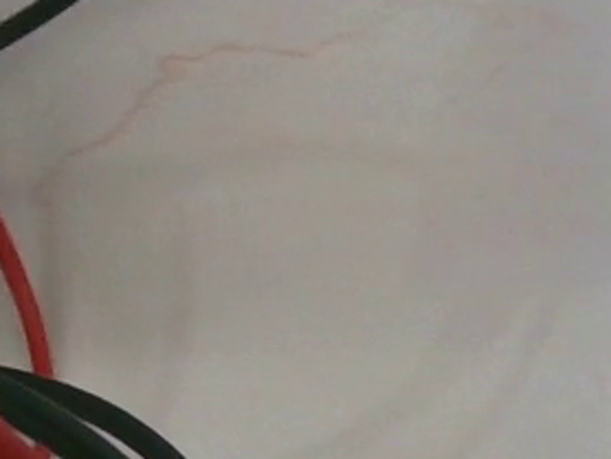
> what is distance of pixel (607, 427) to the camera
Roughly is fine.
16 cm
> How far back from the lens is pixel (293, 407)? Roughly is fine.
15 cm
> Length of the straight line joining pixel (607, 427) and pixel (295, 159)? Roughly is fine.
8 cm
